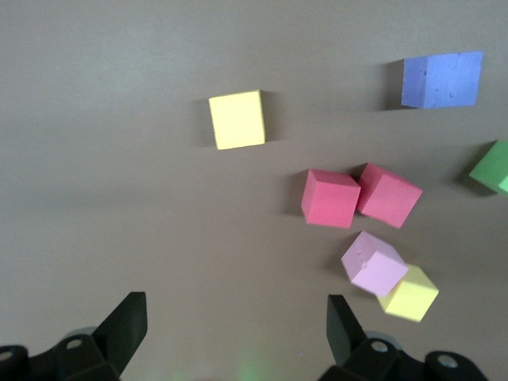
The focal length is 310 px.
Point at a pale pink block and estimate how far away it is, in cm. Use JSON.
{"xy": [375, 266], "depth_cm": 43.7}
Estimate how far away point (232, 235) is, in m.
0.493
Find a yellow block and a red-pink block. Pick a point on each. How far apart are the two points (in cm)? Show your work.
Yellow block: pixel (236, 113), depth: about 37.1 cm
Red-pink block: pixel (389, 196), depth: about 40.2 cm
Gap in the image plane: about 22.2 cm
Depth gap = 40.2 - 37.1 = 3.1 cm
Total distance = sqrt(gap in the image plane^2 + depth gap^2) = sqrt(22.2^2 + 3.1^2) = 22.4 cm
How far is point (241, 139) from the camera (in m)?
0.381
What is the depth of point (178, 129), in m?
0.437
